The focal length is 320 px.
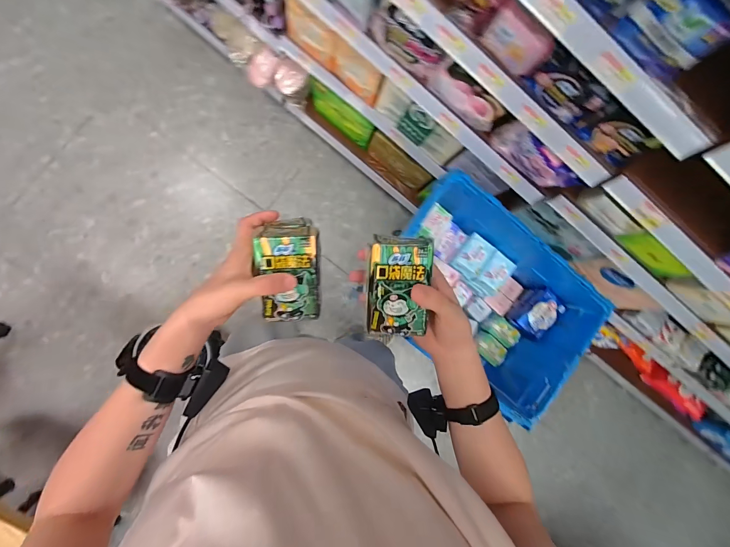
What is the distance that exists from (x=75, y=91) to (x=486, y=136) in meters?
1.659

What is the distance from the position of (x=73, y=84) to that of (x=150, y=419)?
1677 mm

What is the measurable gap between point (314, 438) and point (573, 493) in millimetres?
1904

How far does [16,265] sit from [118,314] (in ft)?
1.373

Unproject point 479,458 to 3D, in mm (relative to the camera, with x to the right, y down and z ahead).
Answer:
(153, 247, 433)

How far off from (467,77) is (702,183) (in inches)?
18.26

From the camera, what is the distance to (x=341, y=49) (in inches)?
35.22

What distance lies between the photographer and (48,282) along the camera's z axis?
1.384 metres

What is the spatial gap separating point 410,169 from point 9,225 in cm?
169.9

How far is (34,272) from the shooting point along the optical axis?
53.53 inches

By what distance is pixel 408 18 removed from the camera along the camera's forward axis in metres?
0.655

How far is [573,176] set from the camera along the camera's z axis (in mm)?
712

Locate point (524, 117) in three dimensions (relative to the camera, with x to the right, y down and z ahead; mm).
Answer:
(332, -324, 674)

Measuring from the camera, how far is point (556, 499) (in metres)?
1.619

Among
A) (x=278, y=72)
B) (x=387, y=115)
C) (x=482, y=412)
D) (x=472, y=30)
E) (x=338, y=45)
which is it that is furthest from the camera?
(x=278, y=72)

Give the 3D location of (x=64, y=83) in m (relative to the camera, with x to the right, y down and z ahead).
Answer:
(-1.243, -0.786, 1.341)

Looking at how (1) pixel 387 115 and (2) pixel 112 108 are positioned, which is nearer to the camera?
(1) pixel 387 115

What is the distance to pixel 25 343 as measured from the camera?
137.8 centimetres

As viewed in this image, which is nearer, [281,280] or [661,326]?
[281,280]

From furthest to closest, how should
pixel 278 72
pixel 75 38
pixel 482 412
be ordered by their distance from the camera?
pixel 75 38, pixel 278 72, pixel 482 412

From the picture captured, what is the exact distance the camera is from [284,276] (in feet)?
1.184

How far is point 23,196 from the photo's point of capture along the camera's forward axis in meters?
1.376

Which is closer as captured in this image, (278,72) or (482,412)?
(482,412)
